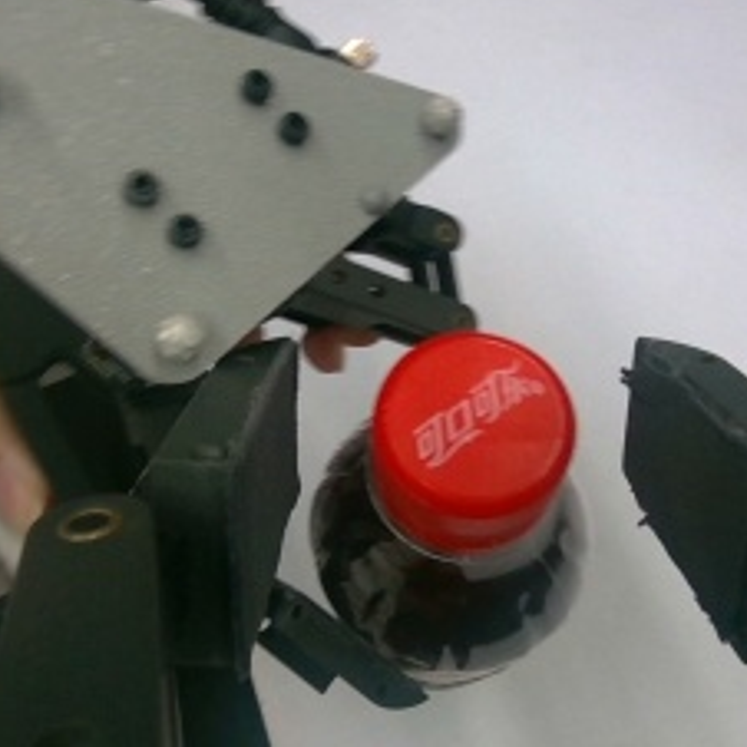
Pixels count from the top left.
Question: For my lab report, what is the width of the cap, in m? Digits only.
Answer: 0.024

